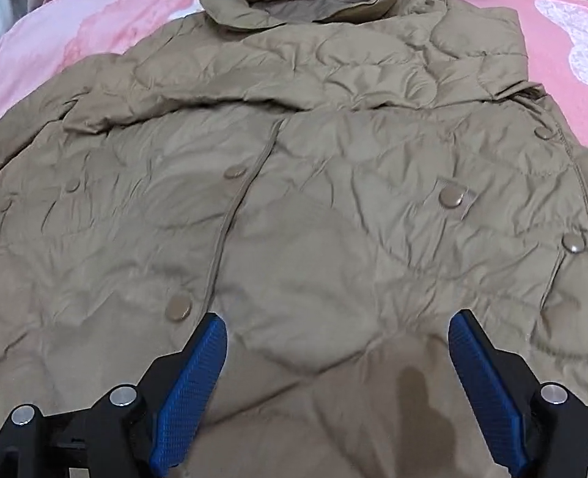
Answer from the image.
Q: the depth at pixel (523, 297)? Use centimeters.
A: approx. 15.0 centimeters
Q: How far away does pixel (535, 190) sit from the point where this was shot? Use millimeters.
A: approx. 183 millimeters
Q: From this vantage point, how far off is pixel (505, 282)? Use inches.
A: approx. 6.2 inches
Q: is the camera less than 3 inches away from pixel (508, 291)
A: no
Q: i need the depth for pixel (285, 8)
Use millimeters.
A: approx. 432 millimeters
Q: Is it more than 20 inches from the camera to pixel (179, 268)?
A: no
